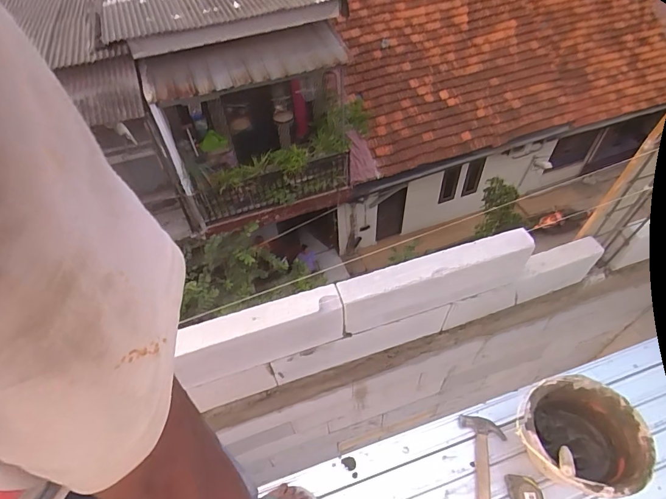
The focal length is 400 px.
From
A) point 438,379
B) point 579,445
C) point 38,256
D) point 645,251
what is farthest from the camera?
point 438,379

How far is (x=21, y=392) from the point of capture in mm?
156

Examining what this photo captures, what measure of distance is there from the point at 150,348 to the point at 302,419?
61.82 inches

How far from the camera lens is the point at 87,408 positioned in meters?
0.174

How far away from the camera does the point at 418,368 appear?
1.620m

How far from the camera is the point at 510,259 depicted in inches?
46.24

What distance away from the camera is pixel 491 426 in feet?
3.846

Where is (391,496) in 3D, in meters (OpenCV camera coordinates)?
(0.158, 0.663, 1.083)

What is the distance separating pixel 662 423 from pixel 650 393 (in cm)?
8.5

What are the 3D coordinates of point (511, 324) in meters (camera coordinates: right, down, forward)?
(0.704, 0.296, 1.588)

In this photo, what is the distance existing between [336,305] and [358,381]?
56.9cm

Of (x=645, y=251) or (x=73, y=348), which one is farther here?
(x=645, y=251)

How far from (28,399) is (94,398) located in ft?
0.076

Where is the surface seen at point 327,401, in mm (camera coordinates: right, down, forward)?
(-22, 586, 1556)

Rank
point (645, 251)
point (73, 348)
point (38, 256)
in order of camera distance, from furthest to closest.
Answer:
point (645, 251)
point (73, 348)
point (38, 256)

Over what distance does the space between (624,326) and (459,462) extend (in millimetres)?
1603

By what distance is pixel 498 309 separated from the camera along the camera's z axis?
1.428 metres

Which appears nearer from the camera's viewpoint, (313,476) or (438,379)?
(313,476)

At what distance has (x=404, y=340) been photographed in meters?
1.355

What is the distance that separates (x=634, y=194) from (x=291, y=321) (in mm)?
1062

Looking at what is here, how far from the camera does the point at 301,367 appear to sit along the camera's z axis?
125.3 cm

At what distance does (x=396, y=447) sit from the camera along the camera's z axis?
3.810 ft

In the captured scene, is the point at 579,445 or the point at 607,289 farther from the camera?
the point at 607,289
